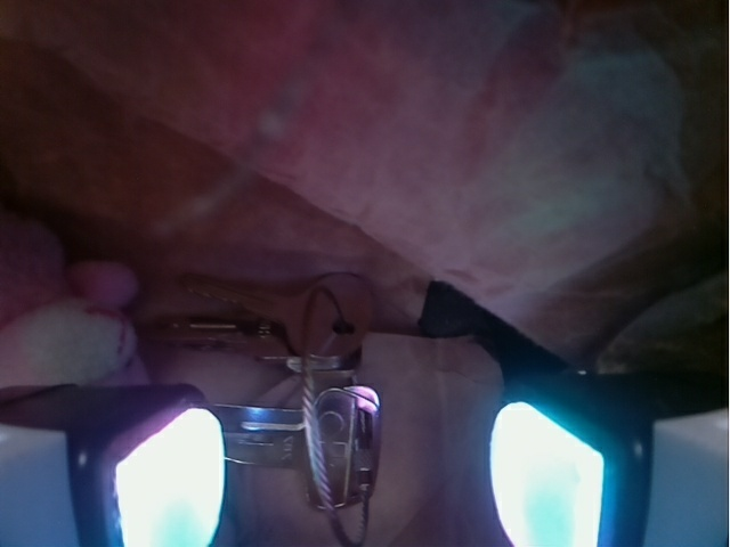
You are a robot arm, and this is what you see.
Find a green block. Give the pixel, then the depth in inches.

can't see any green block

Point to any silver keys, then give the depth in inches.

column 333, row 435, 3.5 inches

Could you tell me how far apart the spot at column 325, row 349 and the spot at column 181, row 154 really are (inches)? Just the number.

2.3

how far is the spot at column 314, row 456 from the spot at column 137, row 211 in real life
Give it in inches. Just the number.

2.9

